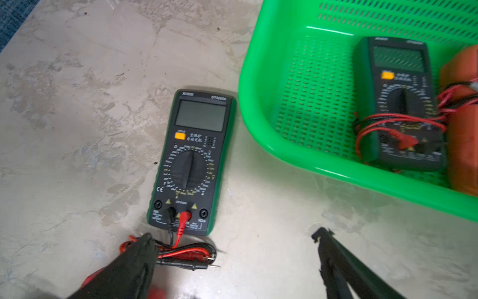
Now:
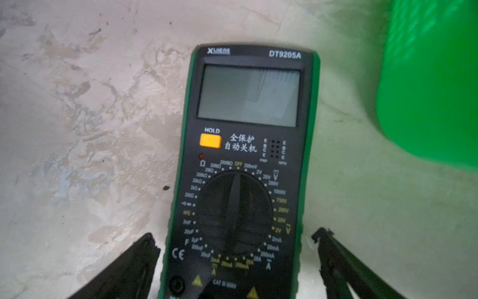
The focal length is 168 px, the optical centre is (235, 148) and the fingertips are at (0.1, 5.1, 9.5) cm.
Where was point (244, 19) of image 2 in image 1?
[206, 75]
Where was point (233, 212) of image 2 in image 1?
[188, 169]
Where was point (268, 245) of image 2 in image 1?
[203, 184]
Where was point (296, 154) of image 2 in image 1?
[219, 143]
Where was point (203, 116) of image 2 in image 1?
[177, 124]
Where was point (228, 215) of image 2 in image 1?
[185, 171]
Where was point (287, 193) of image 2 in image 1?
[214, 161]
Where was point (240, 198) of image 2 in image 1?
[192, 163]
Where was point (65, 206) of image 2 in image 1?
[93, 172]
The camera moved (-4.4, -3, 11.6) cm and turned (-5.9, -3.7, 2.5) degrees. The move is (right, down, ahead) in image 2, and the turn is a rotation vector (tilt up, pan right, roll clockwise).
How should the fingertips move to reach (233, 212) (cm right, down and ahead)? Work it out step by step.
Same point in image 1: (188, 169)
Lens distortion: small
With the camera's turn undone = (188, 169) rotated by (5.9, 3.7, -2.5) degrees = (200, 153)
Shift in y = 153 - 212 = -59 px
Pixels from centre = 153 - 148 = 5 px
Depth = (focal length * move down - pixels from centre * move ahead) / shift = (168 * (-3) - 5 * 11.6) / (-59) = (-504 - 58) / (-59) = -562 / (-59) = 9.5 cm
Right of the camera ~ -0.2 cm
Down from the camera ~ 3.4 cm
From the fingertips = (right, down, depth) - fingertips = (-0.2, 3.4, 9.5) - (0.1, 5.1, 9.5) = (-0.3, -1.7, 0.0) cm
If I closed now, would that point be between the fingertips? maybe
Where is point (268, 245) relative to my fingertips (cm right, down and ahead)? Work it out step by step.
Same point in image 1: (203, 184)
Lens distortion: small
With the camera's turn undone = (203, 184) rotated by (5.9, 3.7, -2.5) degrees = (216, 167)
Shift in y = 167 - 245 = -78 px
Pixels from centre = 167 - 148 = 19 px
Depth = (focal length * move down - pixels from centre * move ahead) / shift = (168 * (-3) - 19 * 11.6) / (-78) = (-504 - 220.4) / (-78) = -724.4 / (-78) = 9.3 cm
Right of the camera ~ 1.8 cm
Down from the camera ~ 5.0 cm
From the fingertips = (right, down, depth) - fingertips = (1.8, 5.0, 9.3) - (0.1, 5.1, 9.5) = (1.7, -0.1, -0.2) cm
If I closed now, would that point be between the fingertips? yes
